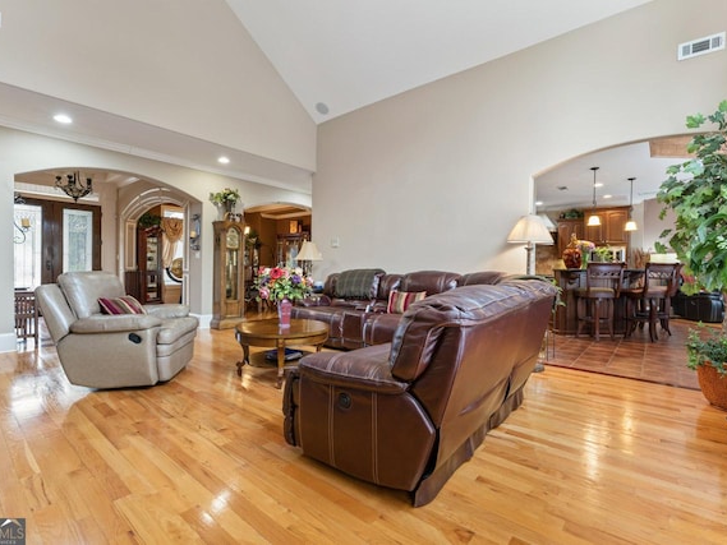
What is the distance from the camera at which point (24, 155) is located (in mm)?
4334

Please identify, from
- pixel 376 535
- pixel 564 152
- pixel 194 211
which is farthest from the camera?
pixel 194 211

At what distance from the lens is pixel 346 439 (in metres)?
1.72

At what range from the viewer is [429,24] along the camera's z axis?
428 centimetres

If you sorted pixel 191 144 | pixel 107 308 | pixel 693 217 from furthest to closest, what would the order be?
pixel 191 144, pixel 107 308, pixel 693 217

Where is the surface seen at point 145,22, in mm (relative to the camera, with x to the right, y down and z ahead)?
(-2479, -2837, 4150)

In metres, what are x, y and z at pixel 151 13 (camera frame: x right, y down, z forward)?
(-2.43, -2.97, 4.19)

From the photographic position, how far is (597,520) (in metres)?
1.58

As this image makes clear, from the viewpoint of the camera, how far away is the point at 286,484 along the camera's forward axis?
1.77m

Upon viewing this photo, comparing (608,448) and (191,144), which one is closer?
(608,448)

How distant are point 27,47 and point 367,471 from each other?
470 cm

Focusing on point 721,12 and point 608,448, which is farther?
point 721,12

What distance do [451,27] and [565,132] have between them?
1735mm

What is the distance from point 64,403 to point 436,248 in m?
4.11

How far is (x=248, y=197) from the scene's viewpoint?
6.79m

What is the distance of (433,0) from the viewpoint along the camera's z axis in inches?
159

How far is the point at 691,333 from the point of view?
2980 mm

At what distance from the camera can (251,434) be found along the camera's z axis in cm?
228

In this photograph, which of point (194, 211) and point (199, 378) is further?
point (194, 211)

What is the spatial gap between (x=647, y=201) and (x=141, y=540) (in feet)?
35.5

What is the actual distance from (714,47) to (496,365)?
3.61 meters

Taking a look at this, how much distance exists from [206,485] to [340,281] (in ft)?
12.3

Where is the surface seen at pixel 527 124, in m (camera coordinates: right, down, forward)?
(1.84, -1.68, 4.26)
